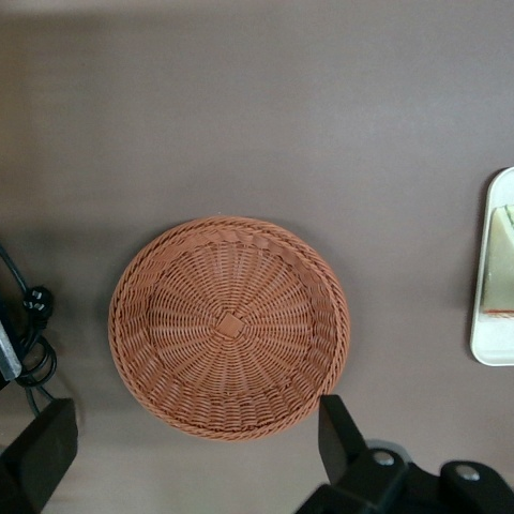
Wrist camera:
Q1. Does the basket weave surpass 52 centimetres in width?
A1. No.

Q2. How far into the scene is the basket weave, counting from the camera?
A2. About 54.7 centimetres.

